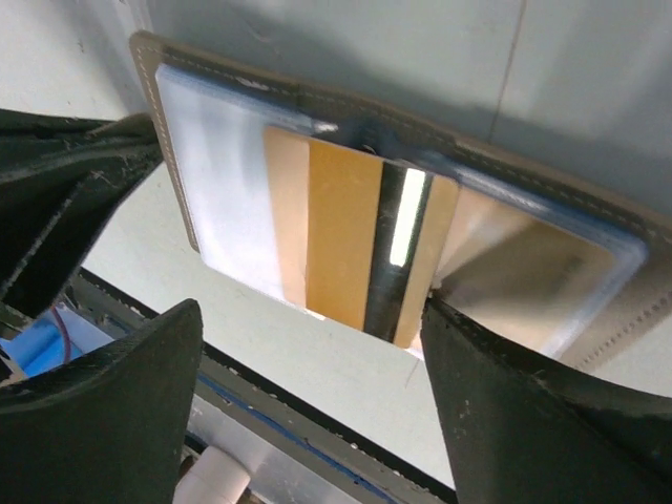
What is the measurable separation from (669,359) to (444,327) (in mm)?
59

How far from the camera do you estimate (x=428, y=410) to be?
21.4cm

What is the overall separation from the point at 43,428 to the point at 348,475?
1.088ft

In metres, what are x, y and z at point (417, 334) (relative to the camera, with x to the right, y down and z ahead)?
(0.029, 0.029, 0.162)

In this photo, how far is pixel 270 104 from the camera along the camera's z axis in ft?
0.393

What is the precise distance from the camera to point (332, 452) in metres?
0.339

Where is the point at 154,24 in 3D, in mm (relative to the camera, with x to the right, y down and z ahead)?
(-55, -69, 134)

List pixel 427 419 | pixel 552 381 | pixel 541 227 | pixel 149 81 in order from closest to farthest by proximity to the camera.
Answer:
pixel 552 381 < pixel 541 227 < pixel 149 81 < pixel 427 419

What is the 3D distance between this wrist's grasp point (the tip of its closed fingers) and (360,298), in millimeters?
20

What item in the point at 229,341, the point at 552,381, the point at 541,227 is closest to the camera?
the point at 552,381

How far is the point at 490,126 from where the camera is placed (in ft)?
0.339

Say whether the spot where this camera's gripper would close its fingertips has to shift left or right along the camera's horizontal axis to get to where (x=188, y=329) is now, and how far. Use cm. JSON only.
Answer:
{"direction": "left", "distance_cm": 3.4}

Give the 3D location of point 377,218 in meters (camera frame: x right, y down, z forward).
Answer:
(0.012, -0.009, 0.129)

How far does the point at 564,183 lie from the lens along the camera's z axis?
102 millimetres

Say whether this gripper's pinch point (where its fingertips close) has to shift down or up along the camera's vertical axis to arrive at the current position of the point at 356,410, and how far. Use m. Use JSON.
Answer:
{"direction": "down", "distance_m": 0.074}

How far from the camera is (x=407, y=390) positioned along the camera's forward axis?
0.212 meters

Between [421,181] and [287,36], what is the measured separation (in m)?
0.050

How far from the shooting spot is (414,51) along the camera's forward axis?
3.96 inches

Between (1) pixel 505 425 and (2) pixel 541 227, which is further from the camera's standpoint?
(2) pixel 541 227

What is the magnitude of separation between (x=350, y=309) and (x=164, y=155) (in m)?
0.088

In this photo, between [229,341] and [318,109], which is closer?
[318,109]

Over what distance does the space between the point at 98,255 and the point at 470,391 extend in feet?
0.981

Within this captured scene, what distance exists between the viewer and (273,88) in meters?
0.122

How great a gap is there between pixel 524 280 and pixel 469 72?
0.056 metres

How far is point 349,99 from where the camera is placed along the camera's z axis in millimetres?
116

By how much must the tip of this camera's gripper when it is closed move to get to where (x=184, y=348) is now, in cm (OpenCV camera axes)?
(-3.4, 0.9, -2.6)

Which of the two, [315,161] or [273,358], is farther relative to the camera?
[273,358]
